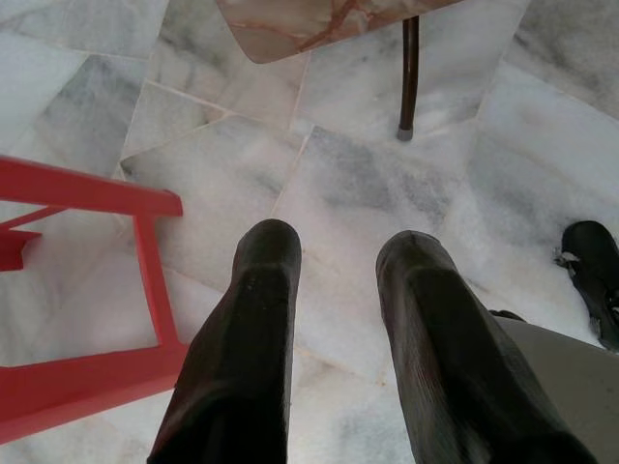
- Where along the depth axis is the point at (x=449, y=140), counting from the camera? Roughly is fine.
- approx. 64 centimeters
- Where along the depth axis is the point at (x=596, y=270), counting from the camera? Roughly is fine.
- approx. 57 centimeters
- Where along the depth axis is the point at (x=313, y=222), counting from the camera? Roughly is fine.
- approx. 67 centimeters
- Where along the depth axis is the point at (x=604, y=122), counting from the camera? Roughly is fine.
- approx. 61 centimeters
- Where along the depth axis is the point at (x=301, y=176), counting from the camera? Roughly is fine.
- approx. 68 centimeters
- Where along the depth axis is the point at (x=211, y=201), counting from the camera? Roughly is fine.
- approx. 70 centimeters
